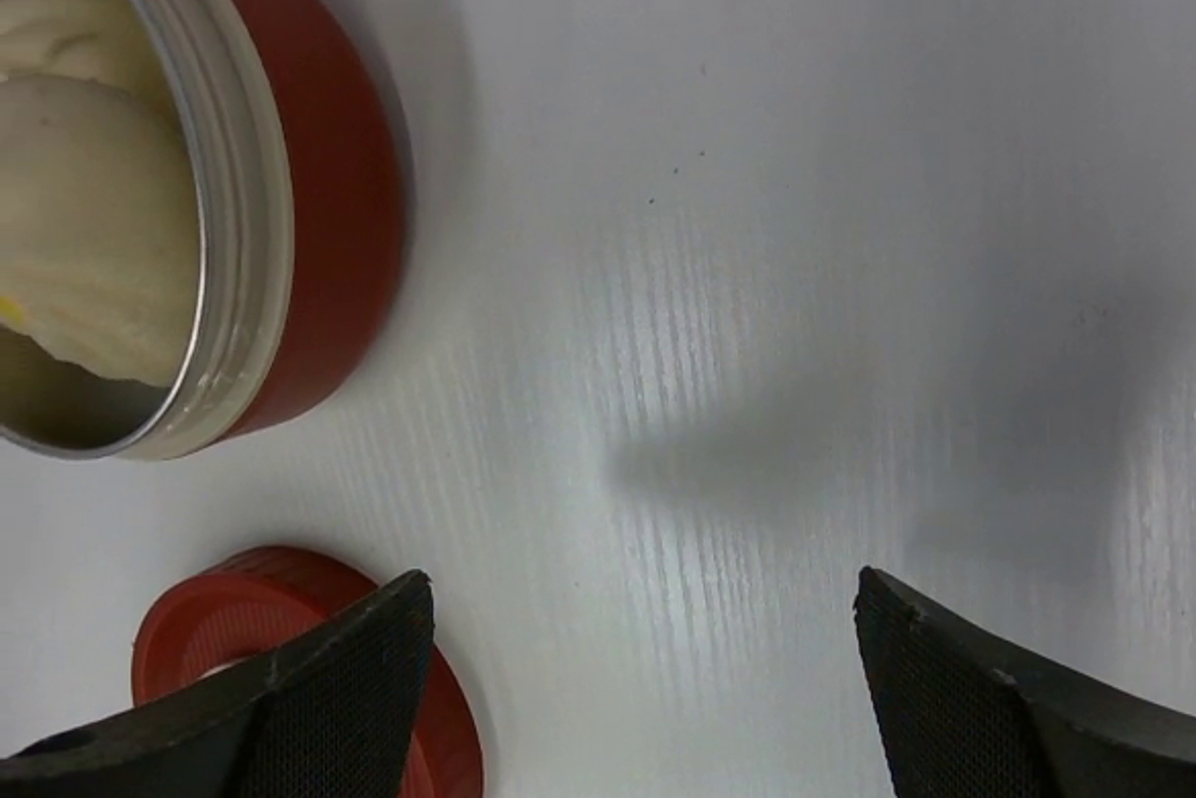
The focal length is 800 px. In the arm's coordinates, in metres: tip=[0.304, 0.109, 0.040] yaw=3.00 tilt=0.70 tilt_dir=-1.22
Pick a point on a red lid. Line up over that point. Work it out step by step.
Red lid: at (266, 598)
Where the gripper would land: (699, 534)
Offset right in the image ≈ -0.116 m
Offset up in the image ≈ -0.026 m
Image right, in the arm's axes = (cos(yaw), sin(yaw)) = (cos(3.00), sin(3.00)) = (-0.990, 0.141)
Image up, in the arm's axes = (-sin(yaw), cos(yaw)) = (-0.141, -0.990)
Move = offset right × image right + offset up × image up = -0.116 × (-0.990, 0.141) + (-0.026) × (-0.141, -0.990) = (0.119, 0.009) m
Goal = tip + move = (0.304, 0.109) + (0.119, 0.009) = (0.423, 0.118) m
Distance to move = √(0.119² + 0.009²) = 0.119 m
Already lined up (within 0.02 m)? 0.119 ≥ 0.02, so no
